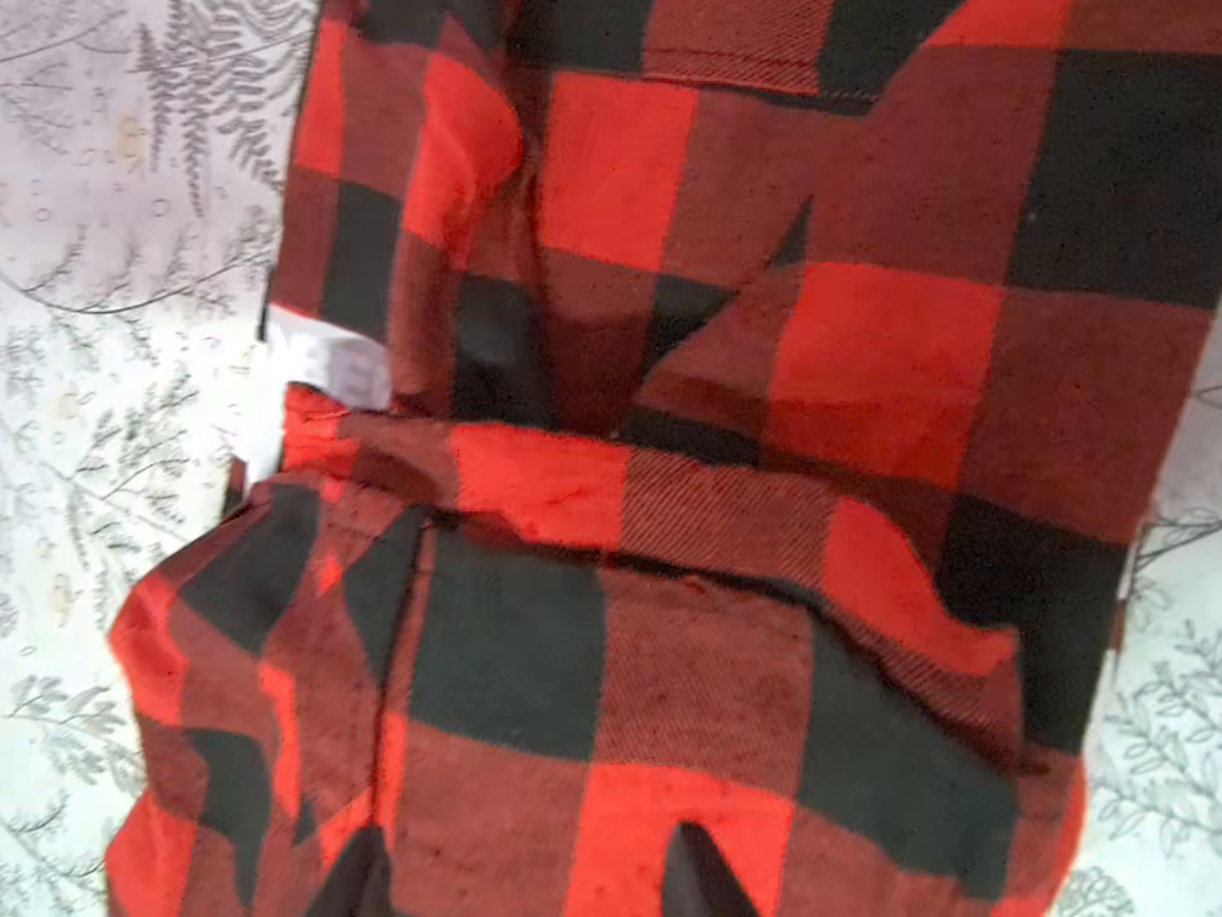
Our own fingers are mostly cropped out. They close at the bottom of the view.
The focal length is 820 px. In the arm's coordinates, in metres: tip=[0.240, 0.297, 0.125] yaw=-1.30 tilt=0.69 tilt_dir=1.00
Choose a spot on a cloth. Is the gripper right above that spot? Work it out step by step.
Cloth: at (829, 14)
Going straight down, the gripper lands at: (692, 709)
Gap right in the picture ≈ 0.020 m
Gap up in the picture ≈ 0.133 m
Picture right, in the arm's axes = (cos(yaw), sin(yaw)) = (cos(-1.30), sin(-1.30)) = (0.267, -0.964)
Picture up, in the arm's axes = (-sin(yaw), cos(yaw)) = (0.964, 0.267)
Move = gap right * picture right + gap up * picture up = 0.020 * (0.267, -0.964) + 0.133 * (0.964, 0.267) = (0.134, 0.016) m
New position = tip + move = (0.240, 0.297) + (0.134, 0.016) = (0.374, 0.313) m
Distance to move = sqrt(0.134^2 + 0.016^2) = 0.135 m
Lined up (within 0.02 m)? 0.135 >= 0.02, so no
